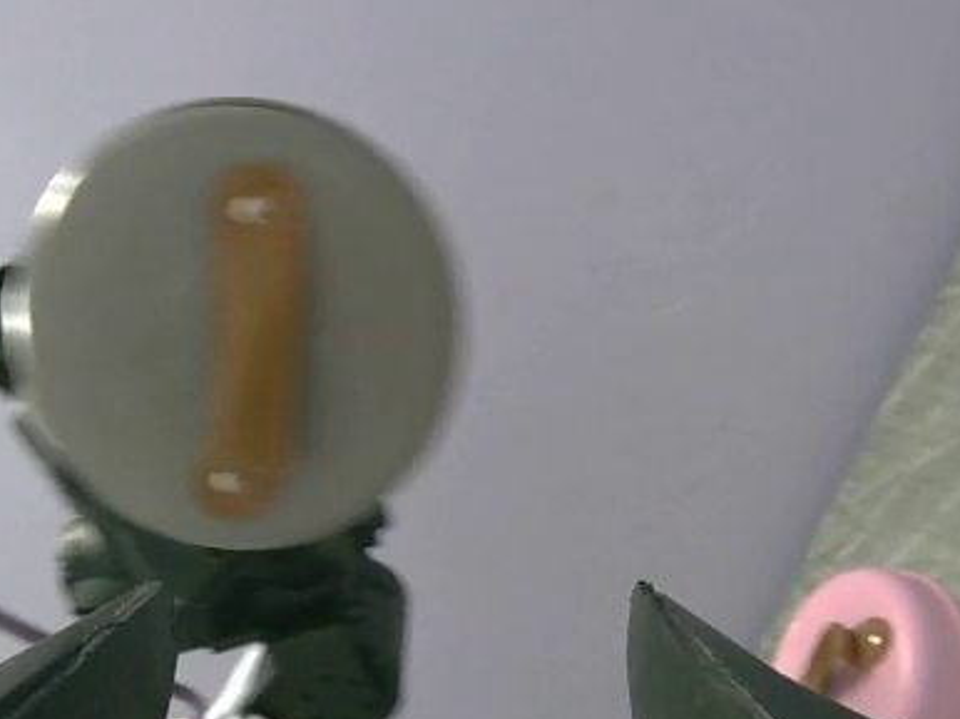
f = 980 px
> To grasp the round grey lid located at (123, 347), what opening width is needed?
Looks like 9.8 cm.
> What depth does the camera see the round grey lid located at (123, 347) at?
Around 22.5 cm.
